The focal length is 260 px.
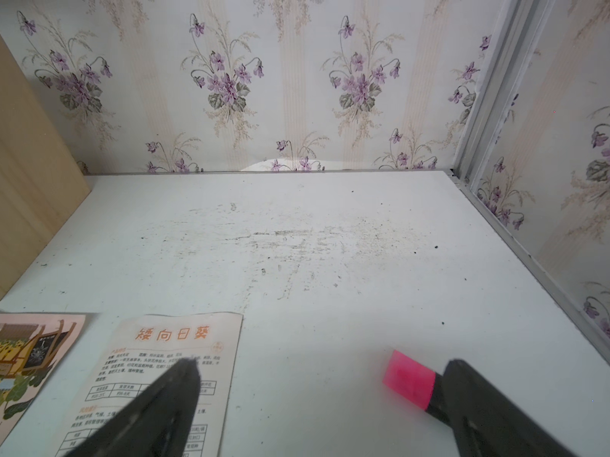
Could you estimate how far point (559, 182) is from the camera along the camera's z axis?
1.057 ft

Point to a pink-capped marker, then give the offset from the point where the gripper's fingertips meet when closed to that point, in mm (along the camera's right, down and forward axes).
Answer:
(408, 379), offset (72, 54, 92)

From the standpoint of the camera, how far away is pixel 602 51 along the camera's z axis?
0.895ft

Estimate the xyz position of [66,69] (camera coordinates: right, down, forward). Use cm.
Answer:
(-36.5, -22.8, 40.9)

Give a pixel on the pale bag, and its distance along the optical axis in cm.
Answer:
(177, 334), 23.2 cm

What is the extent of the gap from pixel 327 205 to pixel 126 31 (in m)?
0.376

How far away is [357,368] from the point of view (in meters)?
0.205

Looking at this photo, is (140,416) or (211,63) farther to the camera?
(211,63)

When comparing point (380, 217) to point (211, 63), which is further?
point (211, 63)

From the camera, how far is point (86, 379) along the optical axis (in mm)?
207

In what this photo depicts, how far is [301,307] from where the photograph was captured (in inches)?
9.82

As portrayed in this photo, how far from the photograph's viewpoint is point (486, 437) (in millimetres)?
72

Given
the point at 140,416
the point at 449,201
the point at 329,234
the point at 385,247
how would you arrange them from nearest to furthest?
the point at 140,416 < the point at 385,247 < the point at 329,234 < the point at 449,201

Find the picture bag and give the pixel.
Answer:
[6,376]

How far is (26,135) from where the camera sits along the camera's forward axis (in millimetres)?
312

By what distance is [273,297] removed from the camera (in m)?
0.258

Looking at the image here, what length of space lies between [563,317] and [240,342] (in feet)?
0.986

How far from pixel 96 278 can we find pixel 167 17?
34.6 centimetres

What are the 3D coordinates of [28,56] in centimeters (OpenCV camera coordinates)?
(-41.3, -23.9, 40.1)

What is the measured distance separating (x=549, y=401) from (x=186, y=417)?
0.815ft
